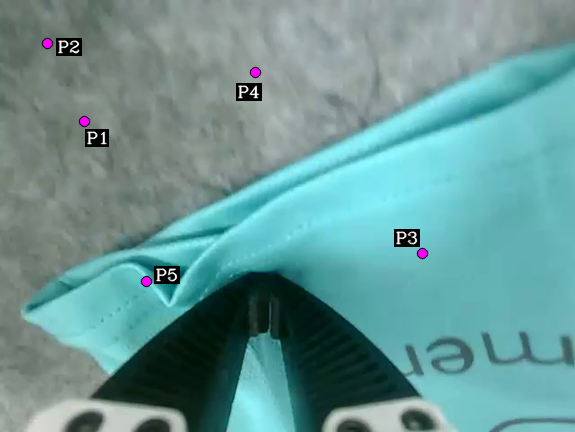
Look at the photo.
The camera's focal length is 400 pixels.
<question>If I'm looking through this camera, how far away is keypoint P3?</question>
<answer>I'd say 113mm.</answer>
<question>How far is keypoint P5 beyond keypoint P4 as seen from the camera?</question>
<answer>26mm behind.</answer>
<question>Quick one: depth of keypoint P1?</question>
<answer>109mm from the camera.</answer>
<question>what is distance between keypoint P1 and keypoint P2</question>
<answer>About 20mm, straight-line.</answer>
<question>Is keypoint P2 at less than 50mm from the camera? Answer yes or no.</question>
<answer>no</answer>
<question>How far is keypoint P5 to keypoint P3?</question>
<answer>I'd say 83mm.</answer>
